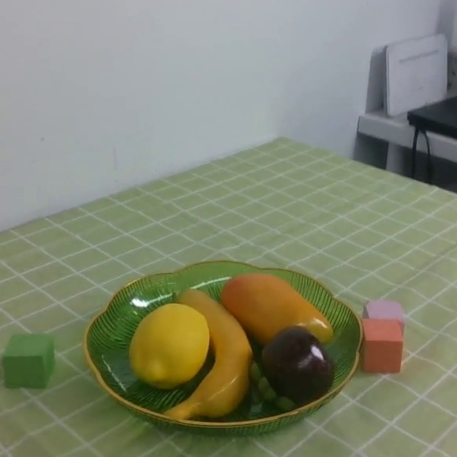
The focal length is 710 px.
The lemon near (167, 351) reaches the plate near (255, 418) after moving, by the camera's directions, 7.2 cm to the right, 5.5 cm down and 0.1 cm back.
In the photo, the eggplant near (294, 373) appears, relative to the lemon near (167, 351), more to the right.
